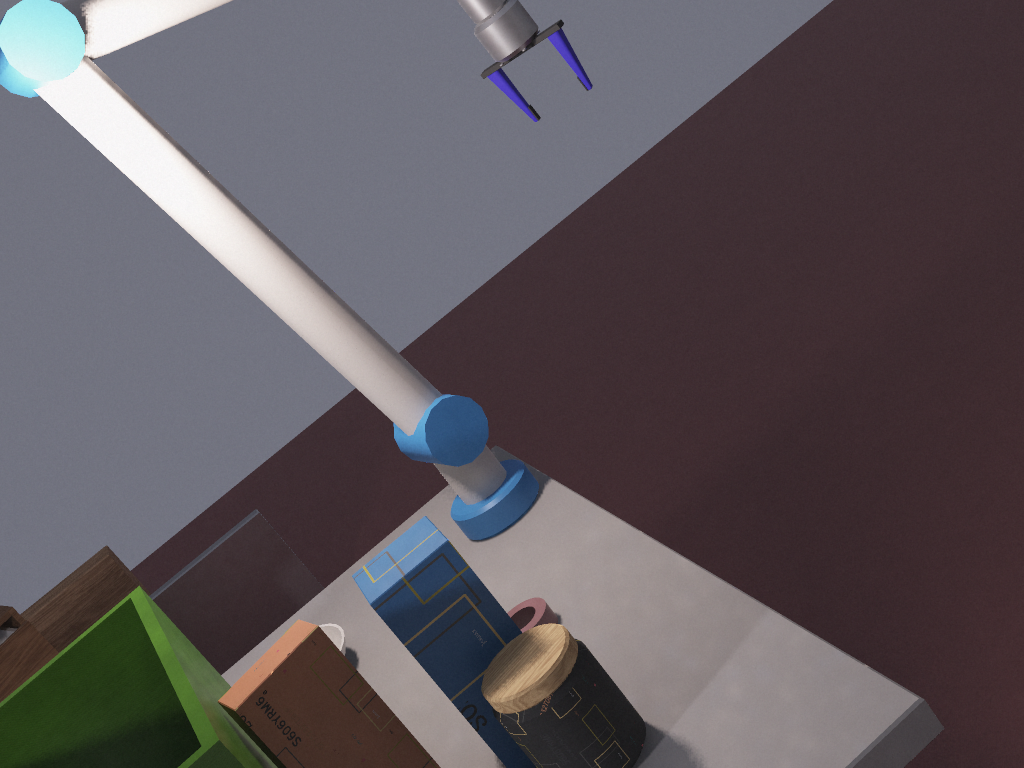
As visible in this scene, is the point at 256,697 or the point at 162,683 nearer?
the point at 256,697

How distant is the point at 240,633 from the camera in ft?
12.367

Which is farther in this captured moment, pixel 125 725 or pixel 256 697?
pixel 125 725

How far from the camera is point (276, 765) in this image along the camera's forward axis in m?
1.019

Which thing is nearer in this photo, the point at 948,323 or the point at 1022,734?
the point at 1022,734

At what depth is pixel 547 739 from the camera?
36.78 inches

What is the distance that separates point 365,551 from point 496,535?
9.042ft

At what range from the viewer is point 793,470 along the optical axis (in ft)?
9.799

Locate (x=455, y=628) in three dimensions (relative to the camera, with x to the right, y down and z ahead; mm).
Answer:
(-41, 176, 992)

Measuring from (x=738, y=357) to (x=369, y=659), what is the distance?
95.30 inches

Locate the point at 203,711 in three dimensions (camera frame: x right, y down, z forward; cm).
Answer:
(-20.2, 21.5, 90.3)

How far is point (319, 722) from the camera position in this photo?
1001 millimetres

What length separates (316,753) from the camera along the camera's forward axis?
99.9cm

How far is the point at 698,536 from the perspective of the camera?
300.2 centimetres

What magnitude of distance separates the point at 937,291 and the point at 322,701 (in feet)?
8.434

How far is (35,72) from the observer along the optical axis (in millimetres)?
1183

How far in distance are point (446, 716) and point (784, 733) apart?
1.210ft

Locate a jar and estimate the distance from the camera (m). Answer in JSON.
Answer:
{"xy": [562, 703], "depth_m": 0.926}
